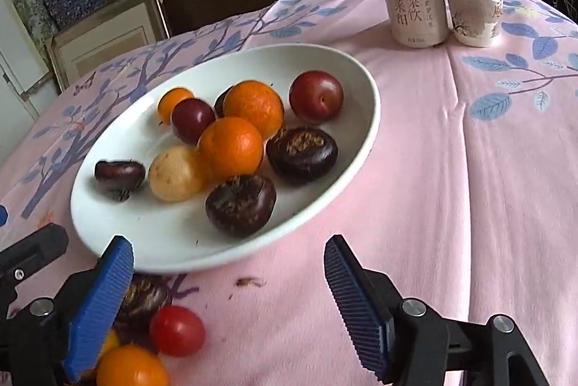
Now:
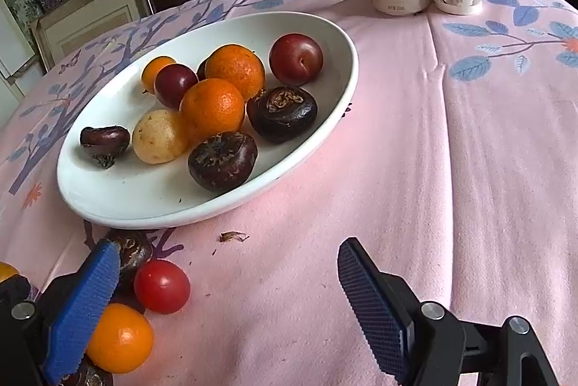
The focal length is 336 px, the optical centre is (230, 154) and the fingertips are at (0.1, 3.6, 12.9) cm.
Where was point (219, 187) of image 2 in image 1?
[238, 231]
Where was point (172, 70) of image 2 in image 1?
[189, 104]
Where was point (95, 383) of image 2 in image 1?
out of view
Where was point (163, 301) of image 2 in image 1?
[178, 345]
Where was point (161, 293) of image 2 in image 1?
[176, 338]
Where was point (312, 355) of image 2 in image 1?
out of view
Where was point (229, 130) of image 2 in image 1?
[247, 172]
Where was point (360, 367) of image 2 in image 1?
out of view
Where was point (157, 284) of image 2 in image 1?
[172, 329]
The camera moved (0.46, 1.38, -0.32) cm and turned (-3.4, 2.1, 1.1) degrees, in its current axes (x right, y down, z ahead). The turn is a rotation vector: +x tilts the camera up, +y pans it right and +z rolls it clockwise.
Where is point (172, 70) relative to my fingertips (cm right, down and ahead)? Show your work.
Same point in image 1: (189, 104)
Lens distortion: too large to triangulate
Estimated depth ≈ 27.7 cm
Right of the camera ≈ -4.9 cm
Down from the camera ≈ -7.2 cm
From the fingertips = (right, down, depth) - fingertips = (-4.9, -7.2, 27.7) - (0.1, 3.6, 12.9) = (-5.0, -10.8, 14.8) cm
Between the fingers? no
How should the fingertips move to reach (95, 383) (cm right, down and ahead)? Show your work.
Same point in image 1: out of view, so can't triangulate
Estimated depth ≈ 13.1 cm
Right of the camera ≈ -6.8 cm
Down from the camera ≈ 11.6 cm
From the fingertips = (right, down, depth) - fingertips = (-6.8, 11.6, 13.1) - (0.1, 3.6, 12.9) = (-6.9, 8.0, 0.2) cm
Between the fingers? no
